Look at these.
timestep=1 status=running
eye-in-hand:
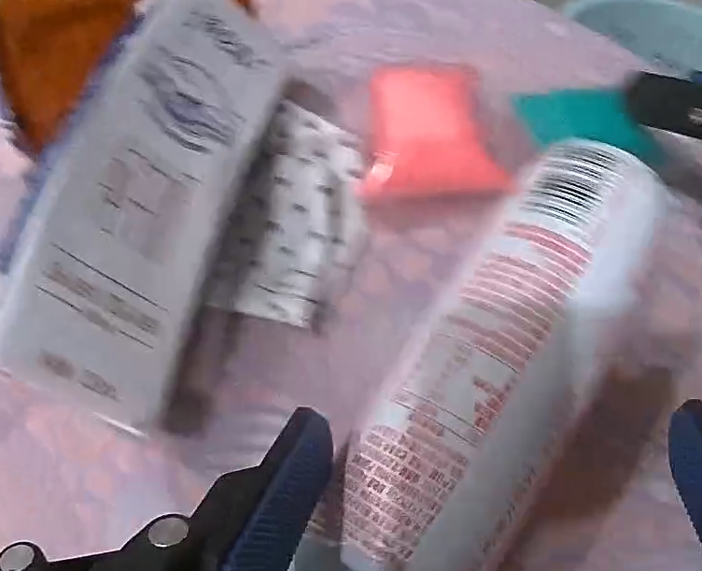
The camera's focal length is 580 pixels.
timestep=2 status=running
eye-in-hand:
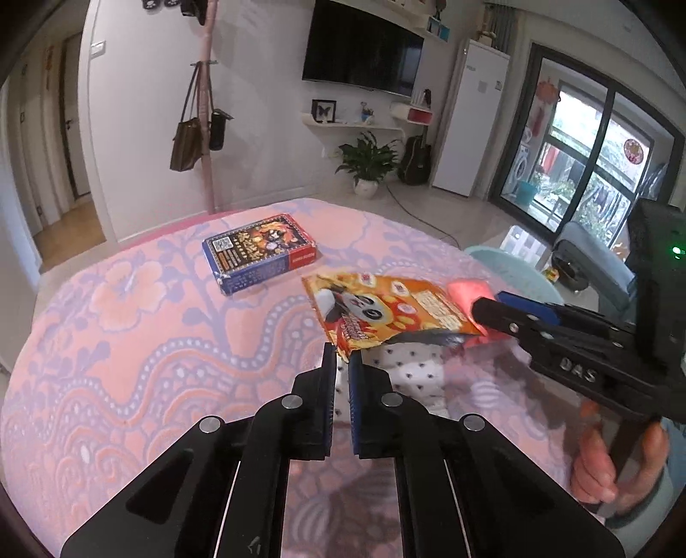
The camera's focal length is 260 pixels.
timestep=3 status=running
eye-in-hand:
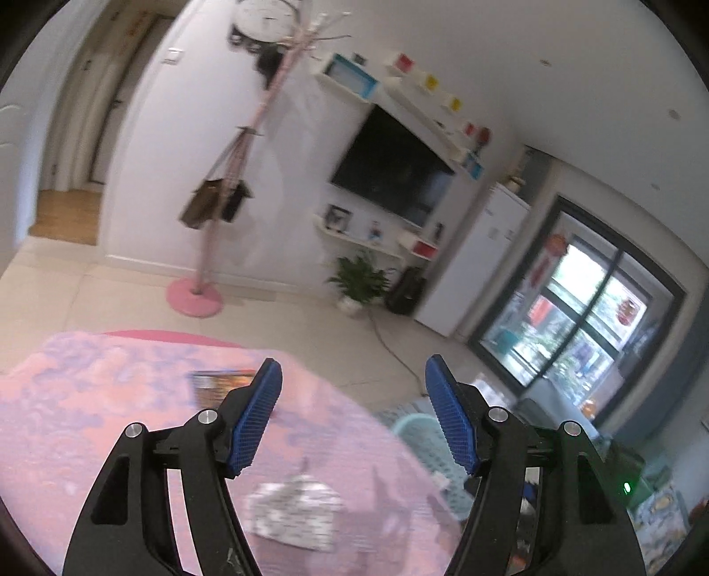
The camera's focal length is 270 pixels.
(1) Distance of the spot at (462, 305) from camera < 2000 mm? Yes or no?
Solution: No
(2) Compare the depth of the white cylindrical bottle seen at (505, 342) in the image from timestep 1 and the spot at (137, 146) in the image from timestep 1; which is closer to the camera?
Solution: white cylindrical bottle seen at (505, 342) in the image from timestep 1
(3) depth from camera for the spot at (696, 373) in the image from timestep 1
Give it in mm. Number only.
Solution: 154
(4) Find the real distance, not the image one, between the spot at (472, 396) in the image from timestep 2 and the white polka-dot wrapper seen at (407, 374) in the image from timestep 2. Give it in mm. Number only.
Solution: 54
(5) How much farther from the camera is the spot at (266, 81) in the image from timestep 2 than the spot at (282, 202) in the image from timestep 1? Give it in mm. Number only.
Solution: 962
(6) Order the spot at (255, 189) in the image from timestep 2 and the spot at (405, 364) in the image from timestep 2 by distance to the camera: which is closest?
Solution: spot at (405, 364) in the image from timestep 2
